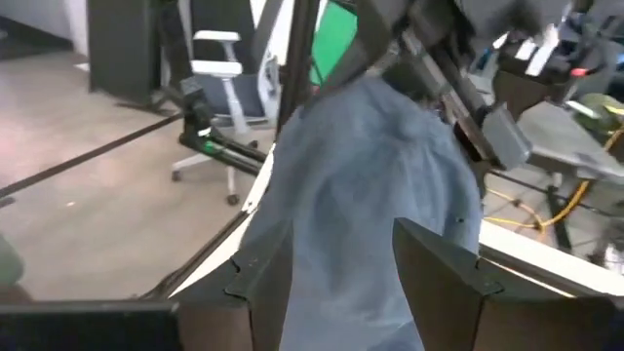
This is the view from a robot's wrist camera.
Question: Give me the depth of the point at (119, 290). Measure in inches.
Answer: Roughly 51.3 in from the viewpoint.

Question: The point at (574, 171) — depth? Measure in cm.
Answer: 82.1 cm.

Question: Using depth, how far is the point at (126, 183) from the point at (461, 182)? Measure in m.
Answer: They're about 2.054 m apart.

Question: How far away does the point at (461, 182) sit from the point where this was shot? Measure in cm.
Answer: Close to 17.6 cm.

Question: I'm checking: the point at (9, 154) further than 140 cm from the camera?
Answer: yes

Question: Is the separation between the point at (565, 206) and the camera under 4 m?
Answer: yes

